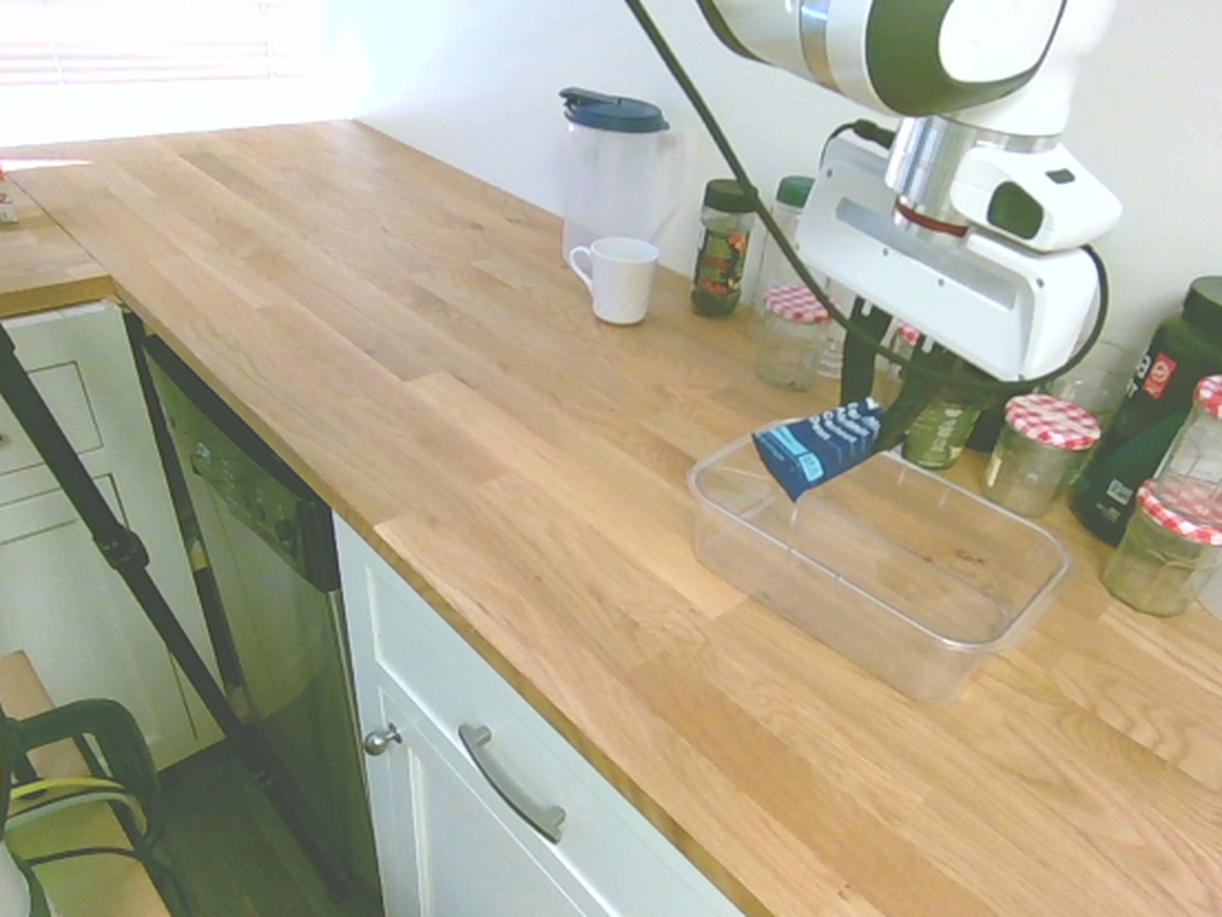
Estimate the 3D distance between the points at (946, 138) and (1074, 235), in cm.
8.4
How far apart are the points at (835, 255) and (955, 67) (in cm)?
19.1
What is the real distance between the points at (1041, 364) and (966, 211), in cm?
9.4
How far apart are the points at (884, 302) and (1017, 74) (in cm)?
16.6
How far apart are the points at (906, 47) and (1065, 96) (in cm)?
13.1
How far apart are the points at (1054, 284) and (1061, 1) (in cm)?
13.0
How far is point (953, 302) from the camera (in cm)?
51.1
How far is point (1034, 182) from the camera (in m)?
0.45
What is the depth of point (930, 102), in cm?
40.1
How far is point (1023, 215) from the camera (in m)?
0.45
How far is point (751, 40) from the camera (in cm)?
45.8
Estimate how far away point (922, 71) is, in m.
0.38
